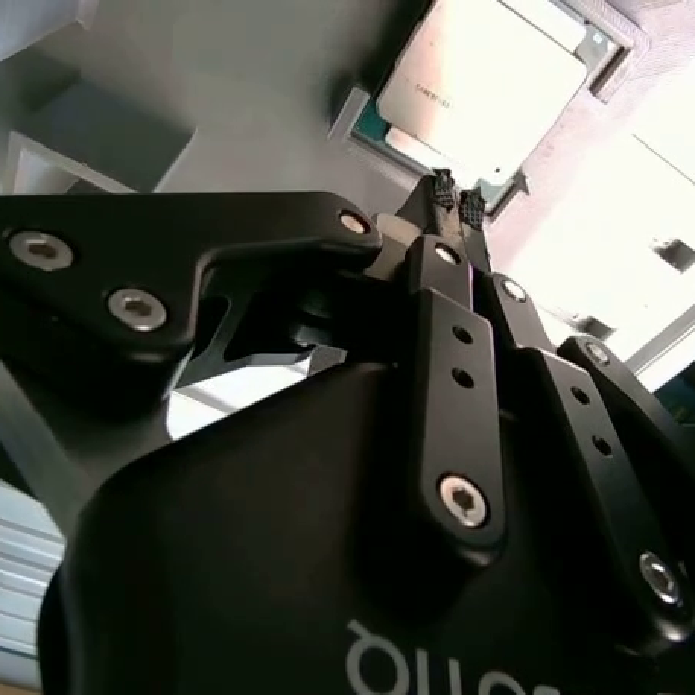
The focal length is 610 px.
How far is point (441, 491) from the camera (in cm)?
7.1
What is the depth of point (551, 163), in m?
0.184
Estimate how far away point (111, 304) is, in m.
0.073
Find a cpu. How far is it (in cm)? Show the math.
Pixel: (493, 84)
Endpoints: (411, 38), (552, 124)
Size in the image = sqrt((552 - 411)^2 + (124 - 38)^2) = 165 px
Real size: about 4.4 cm
Distance from the camera = focal length * real size / size in the image = 610 * 4.4 / 165 = 16.3 cm
